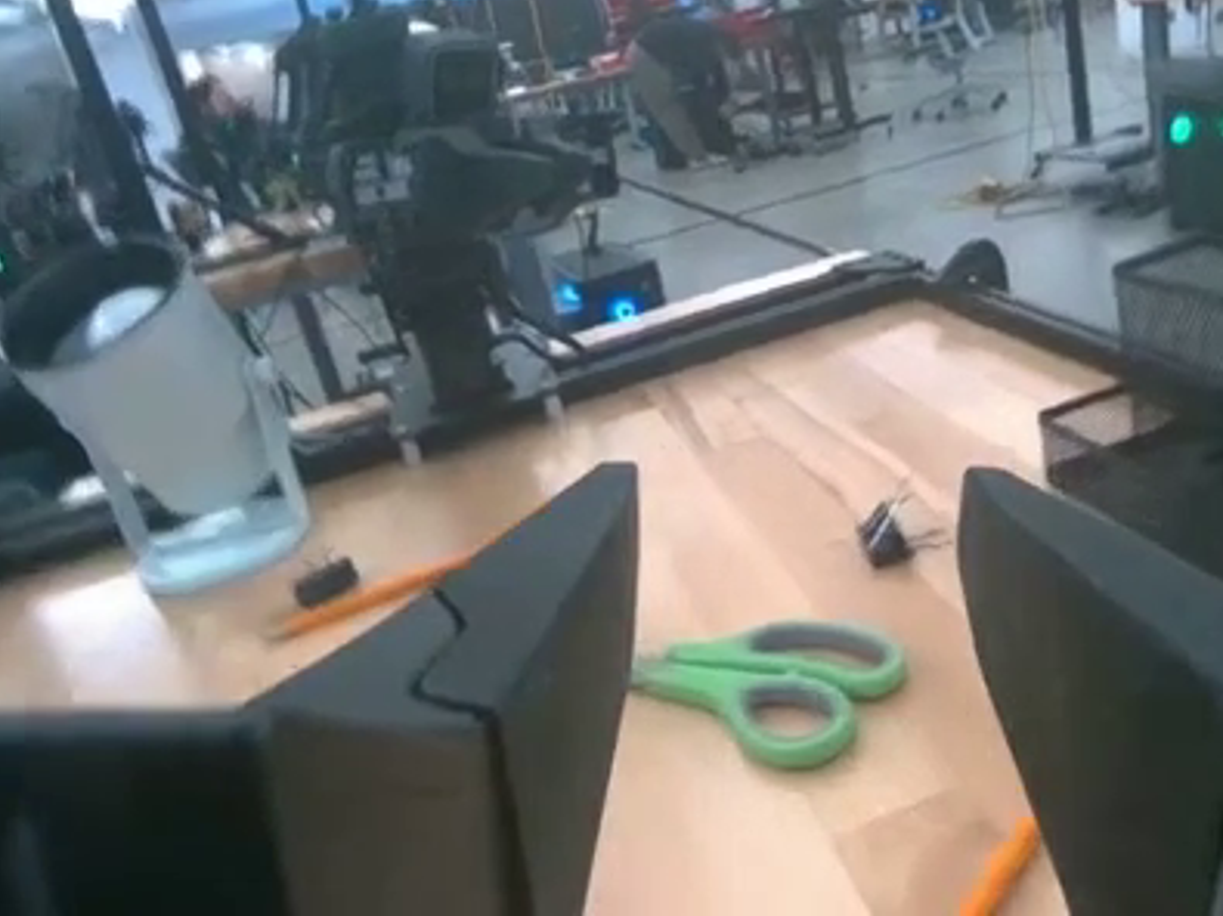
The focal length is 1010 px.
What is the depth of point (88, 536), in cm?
69.4
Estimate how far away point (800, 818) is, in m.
0.329
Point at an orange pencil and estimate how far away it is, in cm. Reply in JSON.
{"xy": [1010, 858], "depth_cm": 29.2}
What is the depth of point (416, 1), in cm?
64.5
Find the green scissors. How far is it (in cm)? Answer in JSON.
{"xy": [750, 673], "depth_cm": 39.6}
